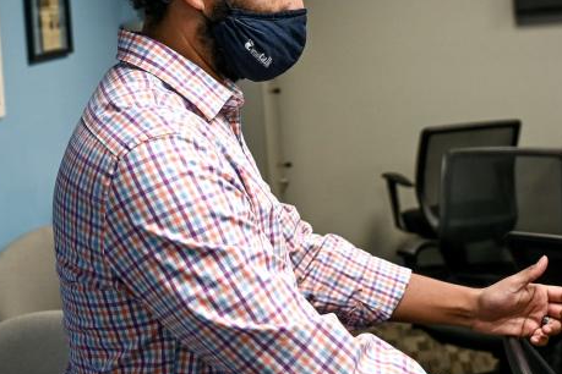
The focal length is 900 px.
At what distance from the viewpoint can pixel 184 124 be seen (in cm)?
103

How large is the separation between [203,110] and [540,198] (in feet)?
6.23

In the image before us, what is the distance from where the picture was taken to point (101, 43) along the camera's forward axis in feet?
12.7

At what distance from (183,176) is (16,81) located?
6.78 ft

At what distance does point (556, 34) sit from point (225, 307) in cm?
384

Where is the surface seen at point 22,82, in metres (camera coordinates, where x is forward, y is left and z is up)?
(2.93, 0.84, 0.34)

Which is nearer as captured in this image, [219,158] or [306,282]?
[219,158]

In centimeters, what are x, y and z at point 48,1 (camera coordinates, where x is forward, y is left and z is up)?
(315, 82, 66)

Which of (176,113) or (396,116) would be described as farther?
(396,116)

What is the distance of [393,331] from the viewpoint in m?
3.99

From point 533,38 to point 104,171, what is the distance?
3.79 metres

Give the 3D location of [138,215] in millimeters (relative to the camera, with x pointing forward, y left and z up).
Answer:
(962, 151, -30)

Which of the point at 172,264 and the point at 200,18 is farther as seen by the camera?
the point at 200,18

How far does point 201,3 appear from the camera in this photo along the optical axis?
1.14 meters

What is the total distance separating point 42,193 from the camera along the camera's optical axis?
3059mm

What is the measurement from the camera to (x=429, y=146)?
3738 mm

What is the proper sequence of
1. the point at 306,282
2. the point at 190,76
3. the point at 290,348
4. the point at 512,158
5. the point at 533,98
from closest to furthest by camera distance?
the point at 290,348
the point at 190,76
the point at 306,282
the point at 512,158
the point at 533,98

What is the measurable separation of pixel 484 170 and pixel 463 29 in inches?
70.2

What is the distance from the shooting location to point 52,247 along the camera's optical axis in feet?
8.94

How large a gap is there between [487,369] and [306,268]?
2183 mm

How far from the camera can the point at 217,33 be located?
1158mm

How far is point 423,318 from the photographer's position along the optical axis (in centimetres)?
146

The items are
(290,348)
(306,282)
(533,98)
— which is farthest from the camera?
(533,98)
